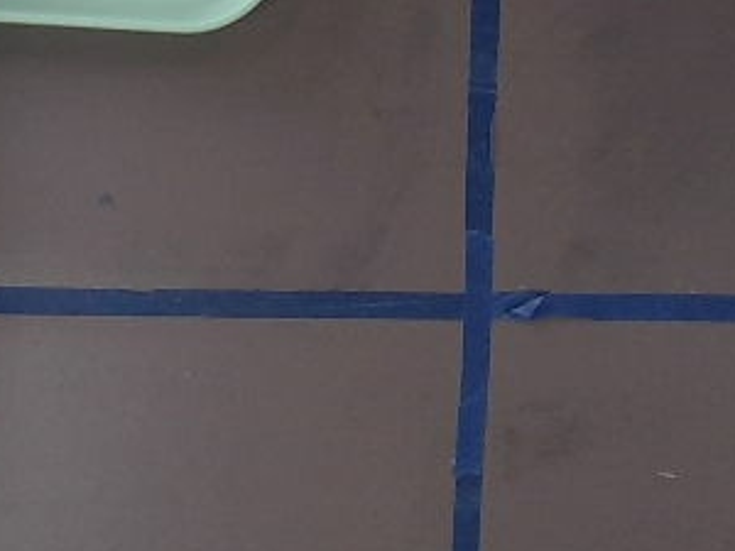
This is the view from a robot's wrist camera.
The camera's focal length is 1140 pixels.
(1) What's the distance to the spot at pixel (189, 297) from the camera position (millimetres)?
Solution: 400 mm
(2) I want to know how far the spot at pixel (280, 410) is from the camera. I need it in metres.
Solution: 0.410 m
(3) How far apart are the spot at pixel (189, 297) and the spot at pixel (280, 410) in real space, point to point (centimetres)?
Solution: 5.2 cm
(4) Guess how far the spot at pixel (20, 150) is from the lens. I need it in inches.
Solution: 15.2 in
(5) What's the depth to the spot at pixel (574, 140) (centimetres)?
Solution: 40.3 cm
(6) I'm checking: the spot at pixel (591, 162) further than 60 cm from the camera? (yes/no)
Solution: no
